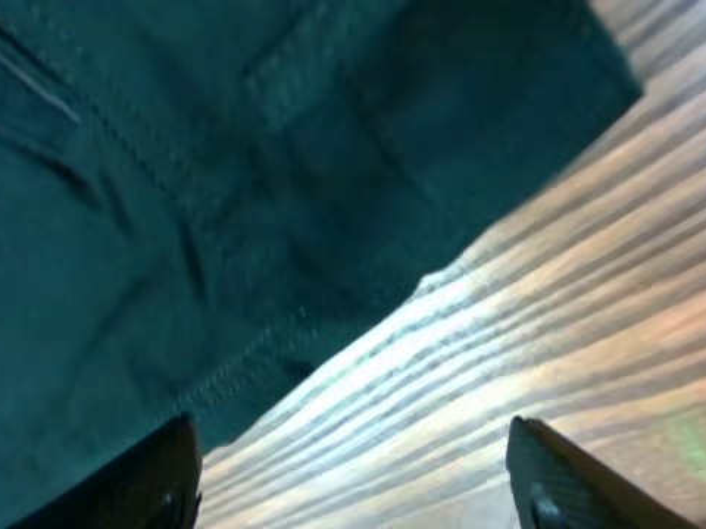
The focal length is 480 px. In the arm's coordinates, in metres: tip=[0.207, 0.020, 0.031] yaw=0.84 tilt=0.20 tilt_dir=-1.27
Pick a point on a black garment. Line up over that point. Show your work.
Black garment: pixel (200, 171)
Going straight down, the gripper lands at: (381, 304)
Error right in the image ≈ -0.044 m
Error up in the image ≈ 0.036 m
Image right, in the arm's axes = (cos(yaw), sin(yaw)) = (cos(0.84), sin(0.84)) = (0.667, 0.745)
Image up, in the arm's axes = (-sin(yaw), cos(yaw)) = (-0.745, 0.667)
Move = error right × image right + error up × image up = -0.044 × (0.667, 0.745) + 0.036 × (-0.745, 0.667) = (-0.056, -0.009) m
Goal = tip + move = (0.207, 0.020) + (-0.056, -0.009) = (0.151, 0.011) m
Length of the move = √((-0.056)² + (-0.009)²) = 0.057 m
Lined up before the move (within 0.02 m)? 0.057 ≥ 0.02, so no
